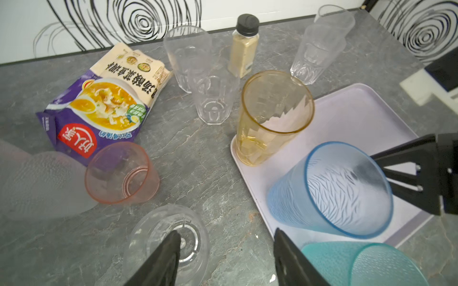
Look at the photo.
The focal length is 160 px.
What's the straight-line gap from fingertip to the frosted tumbler seen at <333, 196>? Use cm. Use a full sentence.
Answer: From the fingertips, the distance to the frosted tumbler seen at <333, 196> comes to 17.2 centimetres.
